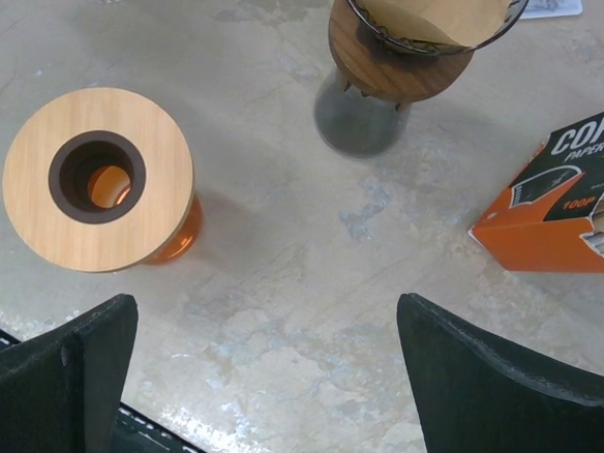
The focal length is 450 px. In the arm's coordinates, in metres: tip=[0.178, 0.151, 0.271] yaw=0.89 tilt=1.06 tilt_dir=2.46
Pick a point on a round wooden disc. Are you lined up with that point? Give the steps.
Round wooden disc: pixel (109, 245)
Spot straight below the gripper: (267, 318)
Error right in the picture ≈ -0.098 m
Error up in the picture ≈ 0.040 m
Picture right, in the arm's axes = (cos(yaw), sin(yaw)) = (cos(0.89), sin(0.89)) = (0.629, 0.777)
Picture up, in the arm's axes = (-sin(yaw), cos(yaw)) = (-0.777, 0.629)
Move = error right × picture right + error up × picture up = -0.098 × (0.629, 0.777) + 0.040 × (-0.777, 0.629) = (-0.093, -0.051) m
New position = tip + move = (0.178, 0.151) + (-0.093, -0.051) = (0.085, 0.100) m
Length of the move = √((-0.093)² + (-0.051)²) = 0.106 m
Lined up (within 0.02 m)? 0.106 ≥ 0.02, so no
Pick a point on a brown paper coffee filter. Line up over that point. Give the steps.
Brown paper coffee filter: pixel (458, 23)
Spot straight below the gripper: (267, 318)
Error right in the picture ≈ 0.094 m
Error up in the picture ≈ 0.141 m
Picture right, in the arm's axes = (cos(yaw), sin(yaw)) = (cos(0.89), sin(0.89)) = (0.629, 0.777)
Picture up, in the arm's axes = (-sin(yaw), cos(yaw)) = (-0.777, 0.629)
Move = error right × picture right + error up × picture up = 0.094 × (0.629, 0.777) + 0.141 × (-0.777, 0.629) = (-0.050, 0.162) m
New position = tip + move = (0.178, 0.151) + (-0.050, 0.162) = (0.128, 0.313) m
Length of the move = √((-0.050)² + 0.162²) = 0.170 m
Lined up before the move (within 0.02 m)? 0.170 ≥ 0.02, so no
